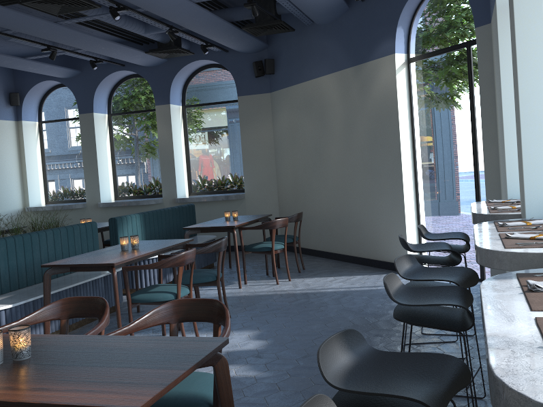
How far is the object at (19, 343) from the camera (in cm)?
229.1
